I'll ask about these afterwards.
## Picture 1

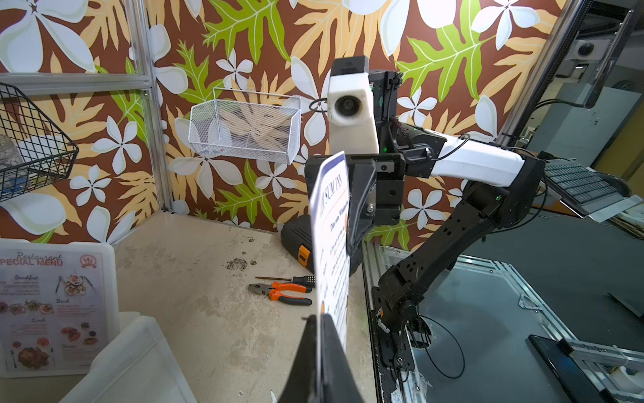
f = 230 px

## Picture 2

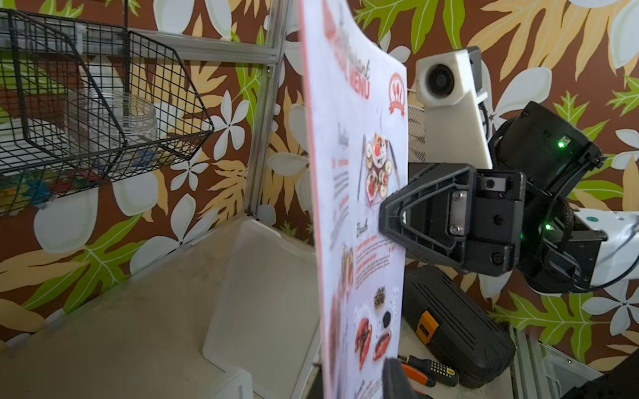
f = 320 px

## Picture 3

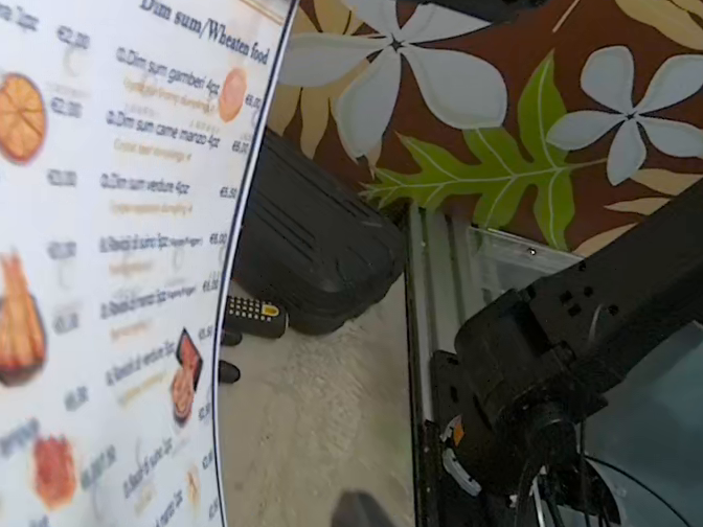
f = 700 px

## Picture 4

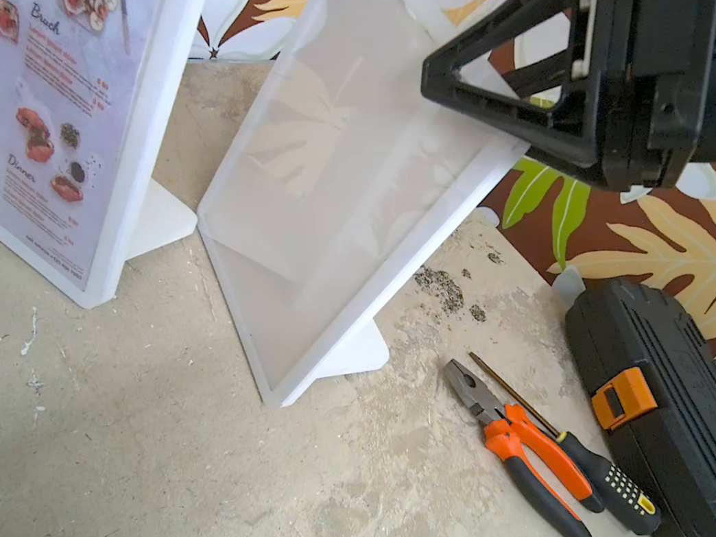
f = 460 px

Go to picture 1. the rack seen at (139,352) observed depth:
26.4 cm
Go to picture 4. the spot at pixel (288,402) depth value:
29.2 cm
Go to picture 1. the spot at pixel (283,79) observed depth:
62.5 cm
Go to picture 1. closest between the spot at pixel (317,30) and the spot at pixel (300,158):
the spot at pixel (317,30)
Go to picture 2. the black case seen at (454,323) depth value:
58.9 cm
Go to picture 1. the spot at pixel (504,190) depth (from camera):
38.6 cm
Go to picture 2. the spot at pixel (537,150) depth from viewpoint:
24.2 cm
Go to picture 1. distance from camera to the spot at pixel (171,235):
69.2 cm
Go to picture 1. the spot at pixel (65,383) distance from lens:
36.8 cm
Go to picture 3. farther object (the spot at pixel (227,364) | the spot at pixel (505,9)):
the spot at pixel (227,364)
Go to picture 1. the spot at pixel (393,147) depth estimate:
30.1 cm
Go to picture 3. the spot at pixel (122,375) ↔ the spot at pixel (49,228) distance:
3.5 cm
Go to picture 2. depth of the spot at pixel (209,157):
72.7 cm
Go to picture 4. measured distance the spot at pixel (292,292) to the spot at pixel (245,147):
10.6 cm
